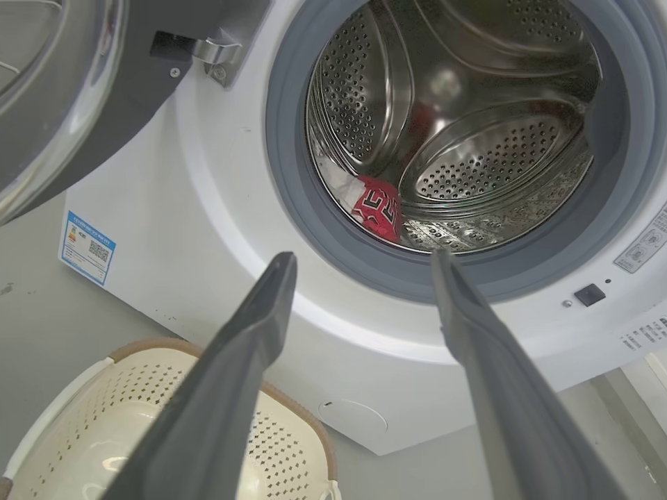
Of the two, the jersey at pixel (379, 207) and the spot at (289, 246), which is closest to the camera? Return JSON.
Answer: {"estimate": "spot at (289, 246)"}
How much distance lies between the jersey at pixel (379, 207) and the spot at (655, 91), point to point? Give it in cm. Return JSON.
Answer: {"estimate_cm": 36.2}
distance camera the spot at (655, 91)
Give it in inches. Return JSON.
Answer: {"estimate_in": 8.6}
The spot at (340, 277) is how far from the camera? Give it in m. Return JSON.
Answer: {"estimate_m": 0.416}
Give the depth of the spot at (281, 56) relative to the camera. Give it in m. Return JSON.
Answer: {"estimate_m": 0.288}
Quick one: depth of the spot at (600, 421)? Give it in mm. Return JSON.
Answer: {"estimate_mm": 1193}
